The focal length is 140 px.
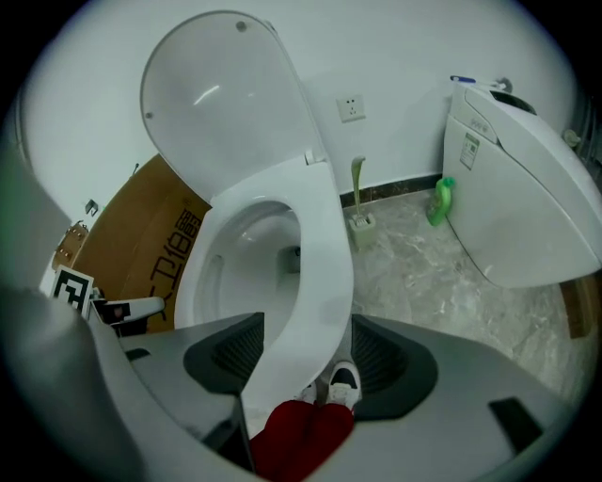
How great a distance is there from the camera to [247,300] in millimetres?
341

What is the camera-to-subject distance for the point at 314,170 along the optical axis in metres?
0.249

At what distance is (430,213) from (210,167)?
31.23 inches

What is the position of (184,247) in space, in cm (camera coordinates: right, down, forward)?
(-36.8, 1.3, 36.9)

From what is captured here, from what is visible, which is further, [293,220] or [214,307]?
[293,220]

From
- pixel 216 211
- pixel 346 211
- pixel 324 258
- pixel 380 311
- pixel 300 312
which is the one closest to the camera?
pixel 300 312

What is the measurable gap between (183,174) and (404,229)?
798 mm

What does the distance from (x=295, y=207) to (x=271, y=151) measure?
14.9 centimetres

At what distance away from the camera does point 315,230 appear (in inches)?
7.84

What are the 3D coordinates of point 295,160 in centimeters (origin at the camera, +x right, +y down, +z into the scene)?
(-1.5, -17.5, 27.7)

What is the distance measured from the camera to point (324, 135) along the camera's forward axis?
1.421 ft

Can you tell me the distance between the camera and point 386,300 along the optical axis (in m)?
0.429

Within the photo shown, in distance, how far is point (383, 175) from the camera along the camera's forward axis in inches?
21.67

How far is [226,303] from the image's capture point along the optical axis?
1.002 ft

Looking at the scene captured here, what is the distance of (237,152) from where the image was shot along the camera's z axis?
0.264m

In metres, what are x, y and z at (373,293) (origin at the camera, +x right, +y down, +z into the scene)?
(0.251, 0.178, 0.458)

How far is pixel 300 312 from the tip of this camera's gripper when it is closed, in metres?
0.054

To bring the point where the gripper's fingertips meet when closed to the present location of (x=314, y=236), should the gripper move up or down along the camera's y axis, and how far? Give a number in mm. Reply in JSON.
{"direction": "up", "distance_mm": 62}

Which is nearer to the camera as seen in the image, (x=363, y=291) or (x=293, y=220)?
(x=293, y=220)

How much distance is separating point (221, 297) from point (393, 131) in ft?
2.521

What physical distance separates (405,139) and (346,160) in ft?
0.843

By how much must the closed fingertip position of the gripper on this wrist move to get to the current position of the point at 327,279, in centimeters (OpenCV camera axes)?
(3.6, -1.1, 5.4)

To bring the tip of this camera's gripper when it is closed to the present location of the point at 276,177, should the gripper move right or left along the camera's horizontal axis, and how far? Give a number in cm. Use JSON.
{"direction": "left", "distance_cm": 4.9}

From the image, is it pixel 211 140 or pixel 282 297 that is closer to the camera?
pixel 211 140

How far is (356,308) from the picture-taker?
0.454 metres

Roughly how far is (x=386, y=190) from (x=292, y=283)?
61.2cm

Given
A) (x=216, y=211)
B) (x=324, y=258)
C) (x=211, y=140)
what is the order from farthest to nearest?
(x=216, y=211)
(x=211, y=140)
(x=324, y=258)
